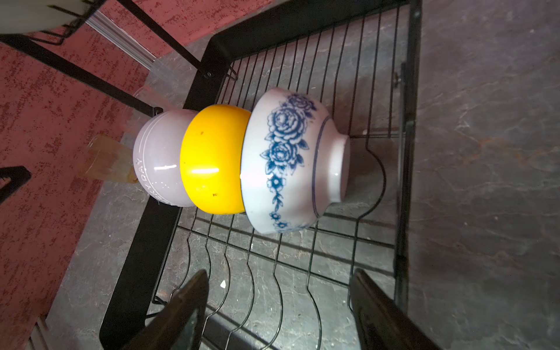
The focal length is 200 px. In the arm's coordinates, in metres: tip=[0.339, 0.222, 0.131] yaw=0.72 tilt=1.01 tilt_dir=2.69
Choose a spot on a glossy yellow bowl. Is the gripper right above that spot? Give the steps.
Glossy yellow bowl: pixel (212, 160)
Where the gripper would land: (339, 273)
Error right in the image ~ -0.065 m
Error up in the image ~ 0.081 m
Image right, in the arm's axes = (cos(yaw), sin(yaw)) = (cos(0.72), sin(0.72)) = (0.752, 0.659)
Image up, in the arm's axes = (-sin(yaw), cos(yaw)) = (-0.659, 0.752)
Move = error right * image right + error up * image up = -0.065 * (0.752, 0.659) + 0.081 * (-0.659, 0.752) = (-0.102, 0.018) m
Target = tip + move = (0.339, 0.222) + (-0.102, 0.018) = (0.237, 0.240) m
Length of the move = sqrt((-0.102)**2 + 0.018**2) = 0.104 m
Lined up (within 0.02 m)? 0.104 >= 0.02, so no
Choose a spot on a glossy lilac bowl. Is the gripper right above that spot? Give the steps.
Glossy lilac bowl: pixel (157, 160)
Where the gripper would land: (339, 273)
Error right in the image ~ -0.137 m
Error up in the image ~ 0.097 m
Image right, in the arm's axes = (cos(yaw), sin(yaw)) = (cos(0.72), sin(0.72)) = (0.752, 0.659)
Image up, in the arm's axes = (-sin(yaw), cos(yaw)) = (-0.659, 0.752)
Move = error right * image right + error up * image up = -0.137 * (0.752, 0.659) + 0.097 * (-0.659, 0.752) = (-0.167, -0.017) m
Target = tip + move = (0.339, 0.222) + (-0.167, -0.017) = (0.172, 0.205) m
Length of the move = sqrt((-0.167)**2 + (-0.017)**2) = 0.168 m
Lined up (within 0.02 m)? 0.168 >= 0.02, so no
